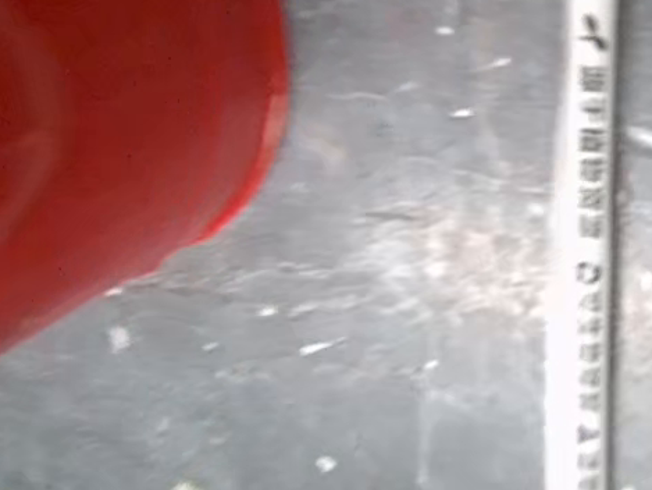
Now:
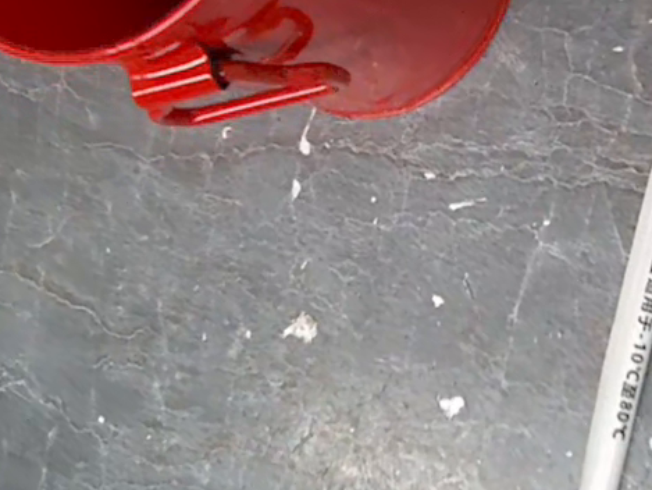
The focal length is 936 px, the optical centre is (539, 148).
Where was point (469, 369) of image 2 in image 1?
out of view
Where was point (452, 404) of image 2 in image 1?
out of view
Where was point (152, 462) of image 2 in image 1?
out of view
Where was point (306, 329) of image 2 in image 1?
out of view
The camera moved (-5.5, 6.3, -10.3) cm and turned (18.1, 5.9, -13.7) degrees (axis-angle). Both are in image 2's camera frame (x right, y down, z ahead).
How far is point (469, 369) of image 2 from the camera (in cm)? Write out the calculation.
Same point in image 1: out of view, so can't triangulate
Depth by eye ≈ 26.2 cm
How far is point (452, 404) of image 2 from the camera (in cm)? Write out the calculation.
Same point in image 1: out of view, so can't triangulate
Depth by eye ≈ 26.3 cm
